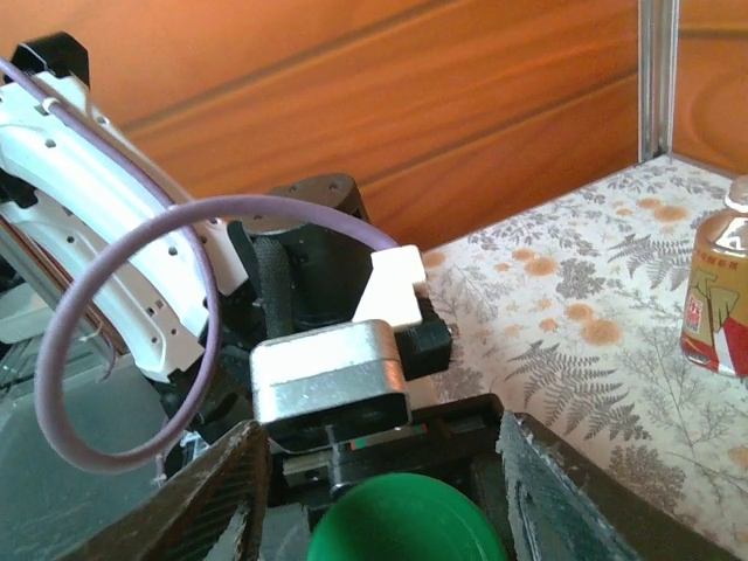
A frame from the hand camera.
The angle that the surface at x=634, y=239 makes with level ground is 0°.
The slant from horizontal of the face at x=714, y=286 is 89°.
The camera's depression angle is 33°.
